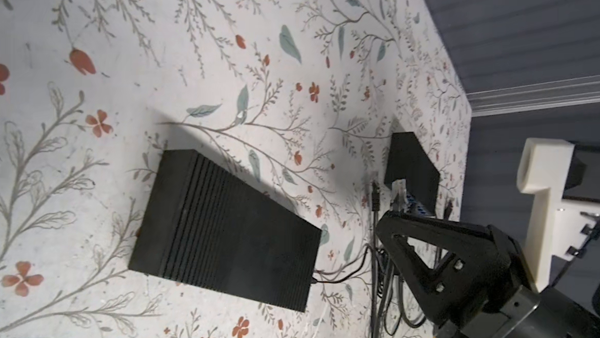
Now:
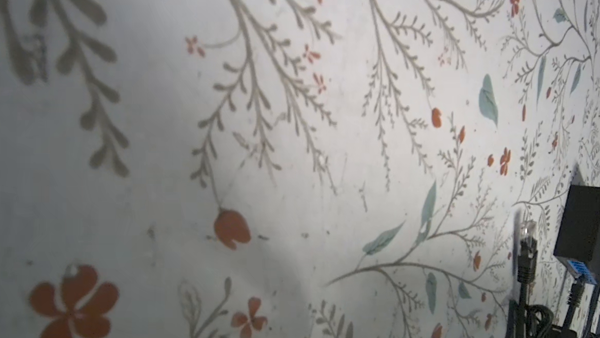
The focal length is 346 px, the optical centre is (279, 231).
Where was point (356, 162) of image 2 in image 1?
[173, 50]
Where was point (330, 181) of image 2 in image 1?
[153, 56]
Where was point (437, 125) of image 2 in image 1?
[242, 47]
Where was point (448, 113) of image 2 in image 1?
[251, 42]
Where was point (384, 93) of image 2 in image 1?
[192, 13]
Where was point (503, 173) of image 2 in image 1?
[314, 100]
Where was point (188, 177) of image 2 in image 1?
[50, 22]
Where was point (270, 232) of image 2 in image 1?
[110, 73]
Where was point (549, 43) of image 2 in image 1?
[345, 19]
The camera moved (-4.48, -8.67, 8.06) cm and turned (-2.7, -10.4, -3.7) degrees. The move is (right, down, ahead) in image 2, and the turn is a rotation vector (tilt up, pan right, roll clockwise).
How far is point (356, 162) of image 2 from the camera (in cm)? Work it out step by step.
In image 1: (173, 50)
Lens distortion: small, but non-square pixels can throw off triangulation
Depth ≈ 12.1 cm
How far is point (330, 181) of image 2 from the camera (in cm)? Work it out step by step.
In image 1: (153, 56)
Lens distortion: small, but non-square pixels can throw off triangulation
Depth ≈ 11.4 cm
